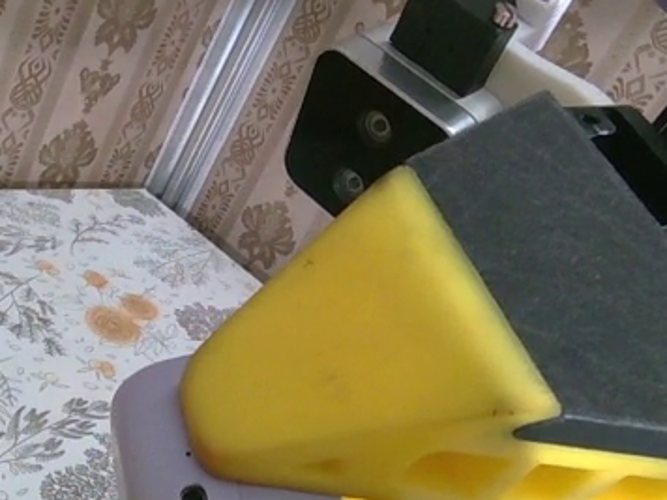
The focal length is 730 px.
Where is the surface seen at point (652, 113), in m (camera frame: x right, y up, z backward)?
(0.243, 0.104, -0.592)

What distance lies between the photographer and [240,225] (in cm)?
75.7

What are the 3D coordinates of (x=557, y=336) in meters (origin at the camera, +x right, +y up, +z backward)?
(0.023, -0.009, -0.078)

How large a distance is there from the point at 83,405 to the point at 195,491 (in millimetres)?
347

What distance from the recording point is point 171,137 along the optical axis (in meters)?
0.74

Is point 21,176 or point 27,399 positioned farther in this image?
point 21,176

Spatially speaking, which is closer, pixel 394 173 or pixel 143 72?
pixel 394 173

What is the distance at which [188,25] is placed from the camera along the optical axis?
0.67 meters

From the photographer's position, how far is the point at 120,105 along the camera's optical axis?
0.66 meters

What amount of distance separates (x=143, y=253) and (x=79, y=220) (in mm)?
60

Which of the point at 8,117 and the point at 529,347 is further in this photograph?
the point at 8,117

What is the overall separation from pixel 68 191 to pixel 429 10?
0.53 meters

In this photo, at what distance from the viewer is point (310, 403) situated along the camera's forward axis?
7.9cm

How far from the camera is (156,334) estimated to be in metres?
0.51

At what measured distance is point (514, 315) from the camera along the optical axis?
3.06 inches

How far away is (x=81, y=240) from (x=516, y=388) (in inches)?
21.32

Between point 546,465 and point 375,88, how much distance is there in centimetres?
10.3

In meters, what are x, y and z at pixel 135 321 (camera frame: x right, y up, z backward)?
(-0.141, -0.051, -0.507)

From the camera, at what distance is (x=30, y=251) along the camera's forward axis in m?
0.51

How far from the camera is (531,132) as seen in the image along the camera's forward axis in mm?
100

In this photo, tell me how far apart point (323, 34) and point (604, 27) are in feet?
0.80

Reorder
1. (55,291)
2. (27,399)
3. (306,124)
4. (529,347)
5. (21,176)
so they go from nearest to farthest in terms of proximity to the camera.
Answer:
1. (529,347)
2. (306,124)
3. (27,399)
4. (55,291)
5. (21,176)

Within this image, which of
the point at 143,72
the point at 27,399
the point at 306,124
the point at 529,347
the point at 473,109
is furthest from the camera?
the point at 143,72
